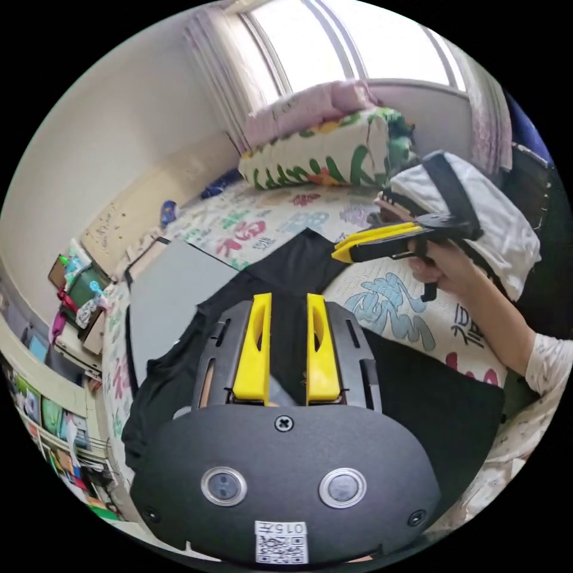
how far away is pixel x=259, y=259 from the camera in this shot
Roughly 605 millimeters from the viewpoint.
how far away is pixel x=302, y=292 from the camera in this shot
Roughly 444 millimeters from the viewpoint.
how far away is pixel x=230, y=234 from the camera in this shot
Roughly 817 millimeters from the viewpoint.
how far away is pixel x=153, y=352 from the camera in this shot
Roughly 469 millimeters from the viewpoint.
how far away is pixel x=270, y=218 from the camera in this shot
Roughly 790 millimeters from the viewpoint.
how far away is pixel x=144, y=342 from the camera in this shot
Roughly 520 millimeters from the viewpoint.
